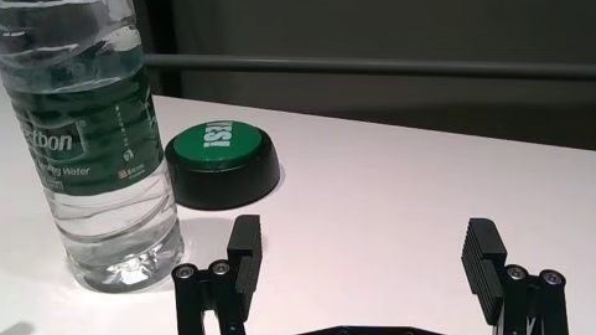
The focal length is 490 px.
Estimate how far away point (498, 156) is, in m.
0.393
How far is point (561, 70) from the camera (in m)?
0.675
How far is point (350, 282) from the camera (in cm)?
27.4
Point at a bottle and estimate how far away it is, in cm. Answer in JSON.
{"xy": [53, 0], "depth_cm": 18.9}
